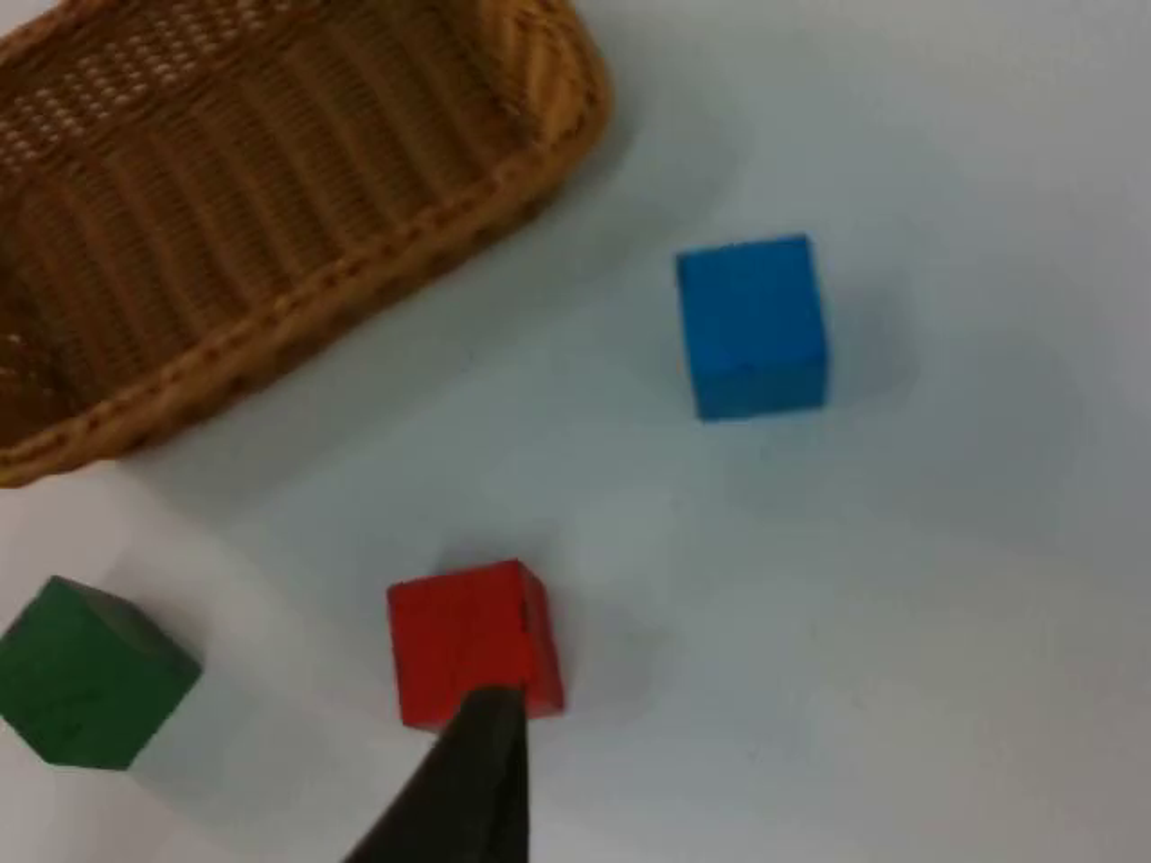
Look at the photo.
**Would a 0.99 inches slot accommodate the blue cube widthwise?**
No.

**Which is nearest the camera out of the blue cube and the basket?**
blue cube

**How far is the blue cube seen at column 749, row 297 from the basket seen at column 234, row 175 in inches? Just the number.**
9.7

